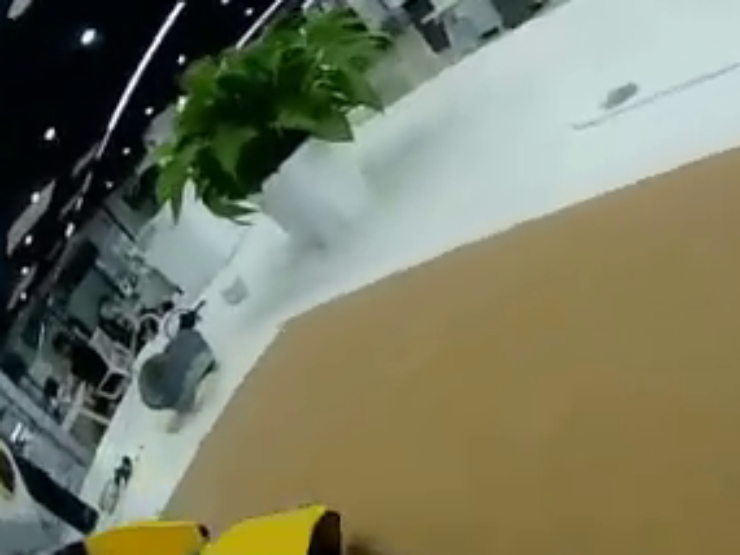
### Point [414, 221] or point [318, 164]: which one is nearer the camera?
point [414, 221]

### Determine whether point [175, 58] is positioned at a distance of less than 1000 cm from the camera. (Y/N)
Y

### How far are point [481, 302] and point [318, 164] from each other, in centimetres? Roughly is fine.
60 cm

